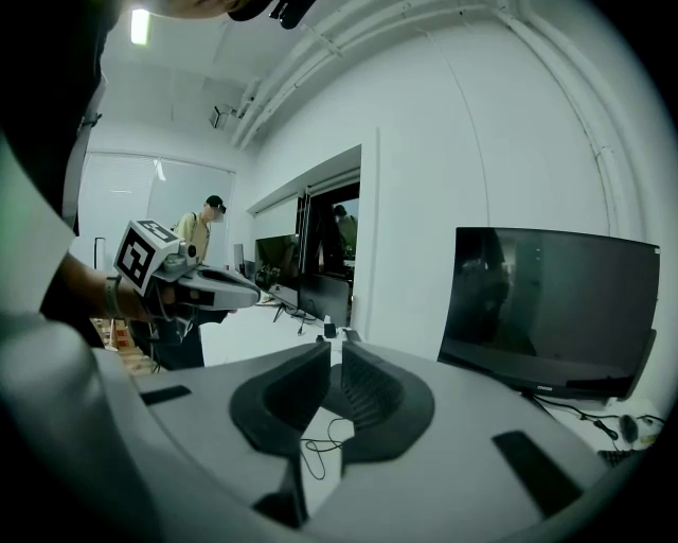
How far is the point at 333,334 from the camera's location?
0.636 meters

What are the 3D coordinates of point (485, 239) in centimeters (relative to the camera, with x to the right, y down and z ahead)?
(34.7, -6.3, 29.2)

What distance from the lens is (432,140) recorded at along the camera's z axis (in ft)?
1.770

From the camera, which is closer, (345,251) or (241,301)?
(241,301)

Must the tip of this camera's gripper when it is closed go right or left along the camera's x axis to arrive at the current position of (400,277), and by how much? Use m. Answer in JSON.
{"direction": "right", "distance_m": 0.282}

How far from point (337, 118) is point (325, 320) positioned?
54.99 inches

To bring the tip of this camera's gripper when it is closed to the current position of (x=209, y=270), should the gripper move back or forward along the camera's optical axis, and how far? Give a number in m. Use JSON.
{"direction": "forward", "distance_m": 0.097}

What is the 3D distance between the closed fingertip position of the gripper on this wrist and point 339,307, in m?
0.676

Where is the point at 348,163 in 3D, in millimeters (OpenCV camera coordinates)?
(73, -711, 1000)

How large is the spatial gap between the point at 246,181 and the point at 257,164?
1.106ft

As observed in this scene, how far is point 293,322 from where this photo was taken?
2.705 ft

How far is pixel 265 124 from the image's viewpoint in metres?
2.037

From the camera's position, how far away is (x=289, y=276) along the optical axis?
31.22 inches

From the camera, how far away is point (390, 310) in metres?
0.693

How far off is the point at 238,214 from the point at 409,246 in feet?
8.315

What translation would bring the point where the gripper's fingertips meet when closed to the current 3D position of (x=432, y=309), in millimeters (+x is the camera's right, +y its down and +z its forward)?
(383, 117, 459)

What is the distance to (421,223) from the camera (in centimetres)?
60.3

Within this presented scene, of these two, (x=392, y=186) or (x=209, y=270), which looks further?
(x=392, y=186)

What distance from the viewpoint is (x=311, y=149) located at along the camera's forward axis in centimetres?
112.9

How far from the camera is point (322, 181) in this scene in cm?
127.4

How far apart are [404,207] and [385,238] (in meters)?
0.162

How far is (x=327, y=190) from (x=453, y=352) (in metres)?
1.340

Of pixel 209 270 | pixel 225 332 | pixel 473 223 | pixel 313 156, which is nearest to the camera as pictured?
pixel 209 270

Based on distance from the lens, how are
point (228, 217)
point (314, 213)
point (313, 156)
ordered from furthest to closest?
point (228, 217) > point (314, 213) > point (313, 156)

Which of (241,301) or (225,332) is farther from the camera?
(225,332)

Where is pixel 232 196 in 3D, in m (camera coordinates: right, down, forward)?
(-1.624, -1.073, 2.099)

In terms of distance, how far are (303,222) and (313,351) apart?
4.946 ft
